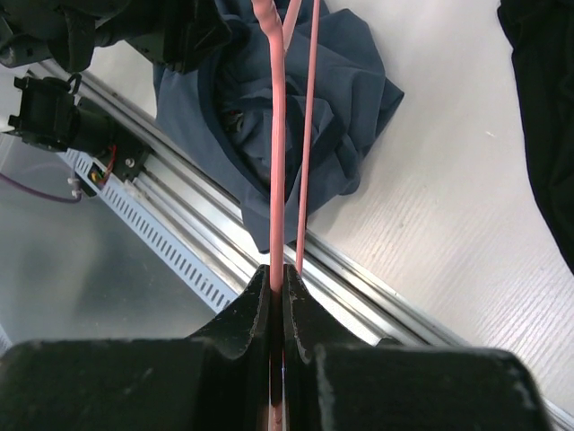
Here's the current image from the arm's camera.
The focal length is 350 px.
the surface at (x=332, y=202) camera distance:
39.2 centimeters
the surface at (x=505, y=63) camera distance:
32.5 centimeters
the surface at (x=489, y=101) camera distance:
32.8 centimeters
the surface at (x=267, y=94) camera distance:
34.8 centimeters
